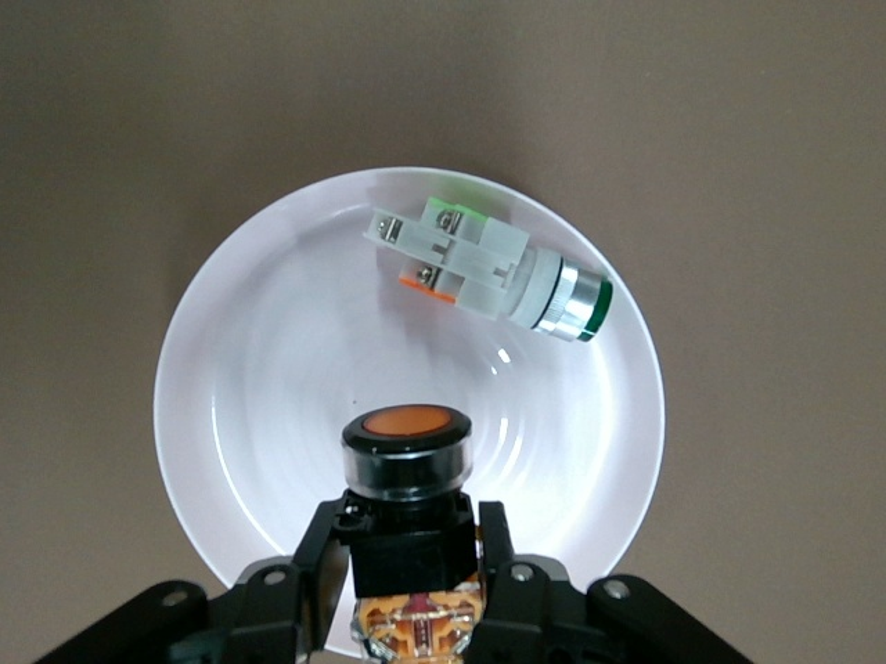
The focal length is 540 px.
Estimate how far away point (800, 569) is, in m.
0.216
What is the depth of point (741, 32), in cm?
19.0
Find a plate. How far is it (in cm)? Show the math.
Position in the image: (296, 335)
Endpoints: (157, 376), (661, 378)
Size in pixels = √((661 − 157)² + (378 − 376)²) = 504 px
Physical size ≈ 18.1 cm
Depth = focal length × physical size / size in pixels = 540 × 18.1 / 504 = 19.4 cm
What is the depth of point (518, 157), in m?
0.197
